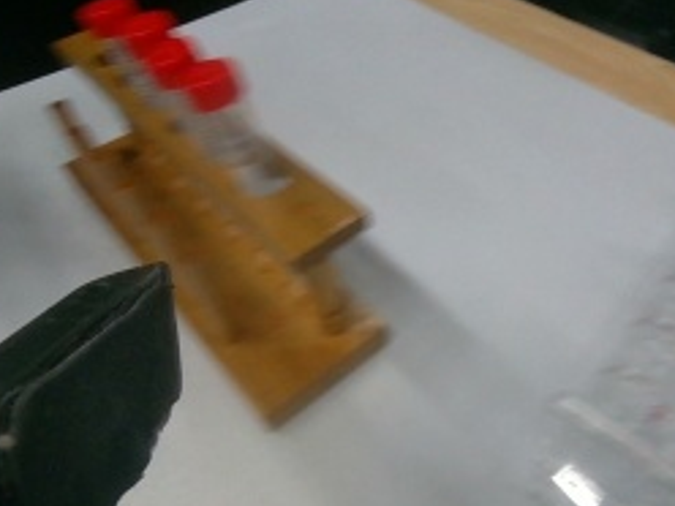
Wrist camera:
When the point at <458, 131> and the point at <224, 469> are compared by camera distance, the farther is the point at <458, 131>.
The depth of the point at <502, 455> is 235 mm.
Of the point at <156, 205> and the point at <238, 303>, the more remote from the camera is the point at <156, 205>.
